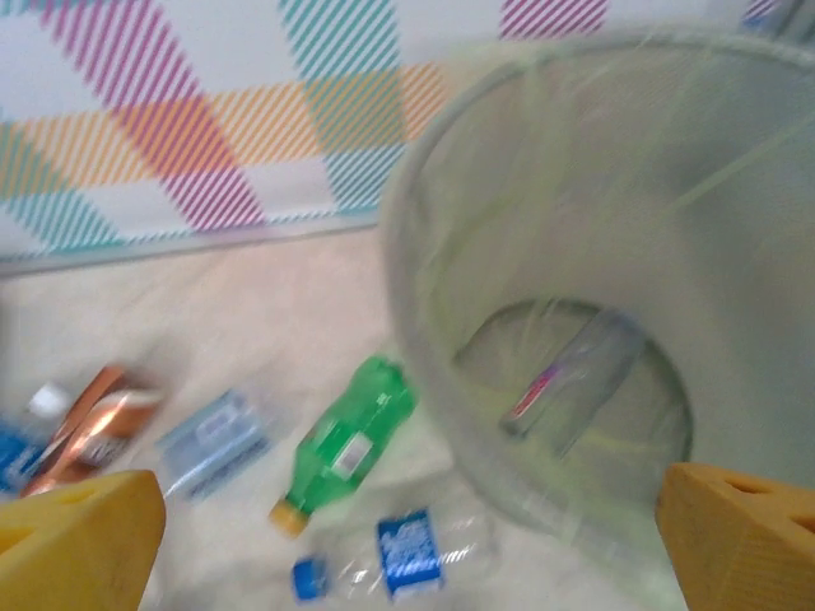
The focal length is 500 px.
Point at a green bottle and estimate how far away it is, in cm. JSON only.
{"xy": [344, 446], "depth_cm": 39.7}
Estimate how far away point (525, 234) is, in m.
0.38
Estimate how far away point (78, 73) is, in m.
0.41
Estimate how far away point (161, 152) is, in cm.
48.6
